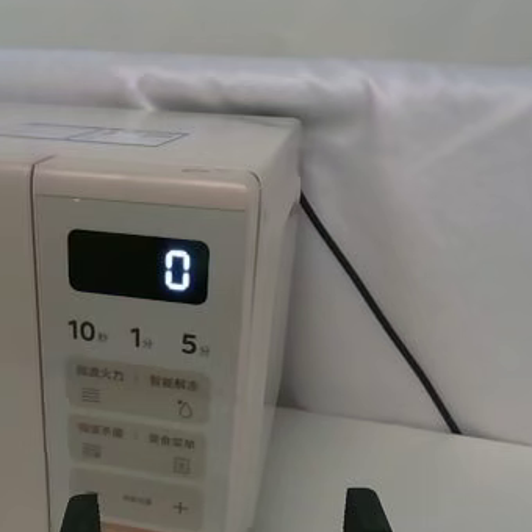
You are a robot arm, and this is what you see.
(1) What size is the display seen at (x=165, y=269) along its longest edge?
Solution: 5.1 centimeters
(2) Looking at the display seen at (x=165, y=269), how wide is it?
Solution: 2.3 centimeters
